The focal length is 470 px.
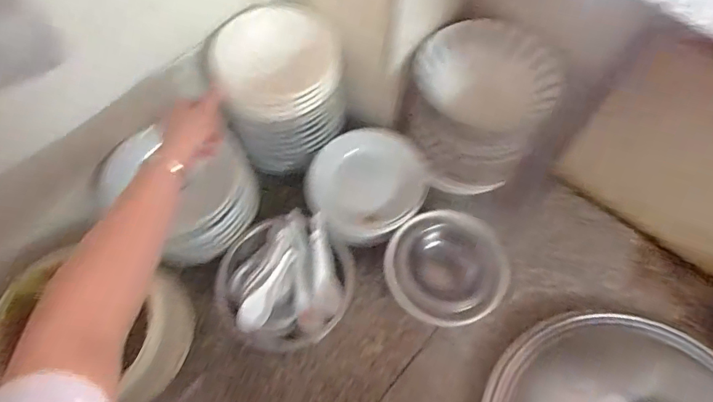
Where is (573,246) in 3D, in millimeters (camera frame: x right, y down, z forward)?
(368, 77, 791)

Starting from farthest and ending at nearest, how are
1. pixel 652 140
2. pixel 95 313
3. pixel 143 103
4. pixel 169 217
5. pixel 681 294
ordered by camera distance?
pixel 652 140
pixel 681 294
pixel 143 103
pixel 169 217
pixel 95 313

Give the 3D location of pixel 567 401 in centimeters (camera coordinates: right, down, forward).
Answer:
(28.2, 26.7, 62.3)

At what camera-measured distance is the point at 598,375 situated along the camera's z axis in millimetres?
613

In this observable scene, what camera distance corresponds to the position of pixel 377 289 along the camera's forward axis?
0.745 m

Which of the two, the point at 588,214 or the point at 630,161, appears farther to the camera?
the point at 630,161

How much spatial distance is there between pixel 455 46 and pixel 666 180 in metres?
0.499

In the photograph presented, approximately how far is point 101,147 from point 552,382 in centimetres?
70.7

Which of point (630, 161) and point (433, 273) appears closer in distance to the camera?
point (433, 273)

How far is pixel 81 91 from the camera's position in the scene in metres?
0.583

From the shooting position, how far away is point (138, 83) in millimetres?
644

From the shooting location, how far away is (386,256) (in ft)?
2.321

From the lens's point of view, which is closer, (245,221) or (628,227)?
(245,221)

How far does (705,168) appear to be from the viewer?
81.7 cm

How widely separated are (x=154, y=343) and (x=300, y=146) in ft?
1.121

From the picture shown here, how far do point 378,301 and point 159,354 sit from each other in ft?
1.108

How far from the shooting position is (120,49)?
59.8cm

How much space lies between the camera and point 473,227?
0.711m

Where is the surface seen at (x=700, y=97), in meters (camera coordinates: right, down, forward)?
(0.589, -0.177, 0.799)

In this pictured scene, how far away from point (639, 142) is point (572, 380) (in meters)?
0.493

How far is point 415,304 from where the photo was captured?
2.247ft

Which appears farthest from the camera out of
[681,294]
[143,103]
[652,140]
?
[652,140]

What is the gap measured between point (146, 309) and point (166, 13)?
389 mm
